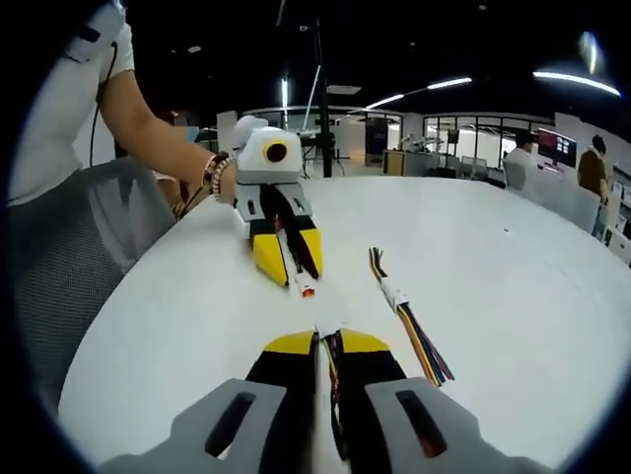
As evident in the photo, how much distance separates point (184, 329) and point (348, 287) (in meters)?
0.136

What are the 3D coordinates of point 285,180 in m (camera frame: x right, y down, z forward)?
(-0.043, -0.072, 0.241)

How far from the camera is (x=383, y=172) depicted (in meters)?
4.973

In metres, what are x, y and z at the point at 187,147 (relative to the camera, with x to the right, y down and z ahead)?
(-0.211, -0.146, 0.256)

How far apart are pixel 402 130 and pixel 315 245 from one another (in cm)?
667.2

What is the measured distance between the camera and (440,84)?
10.245 feet

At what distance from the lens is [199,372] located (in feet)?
0.299

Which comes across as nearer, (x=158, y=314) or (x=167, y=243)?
(x=158, y=314)

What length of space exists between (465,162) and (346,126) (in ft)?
11.145

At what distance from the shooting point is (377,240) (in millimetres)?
245

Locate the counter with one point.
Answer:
(513, 296)

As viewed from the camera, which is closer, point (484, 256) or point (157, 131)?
point (484, 256)

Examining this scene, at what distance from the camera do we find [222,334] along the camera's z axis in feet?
0.400

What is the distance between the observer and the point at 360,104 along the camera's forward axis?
5.162 m

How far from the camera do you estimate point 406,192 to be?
18.97 inches

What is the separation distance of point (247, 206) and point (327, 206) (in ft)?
0.620

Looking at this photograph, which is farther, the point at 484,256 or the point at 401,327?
the point at 484,256

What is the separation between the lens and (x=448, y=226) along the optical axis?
279 millimetres
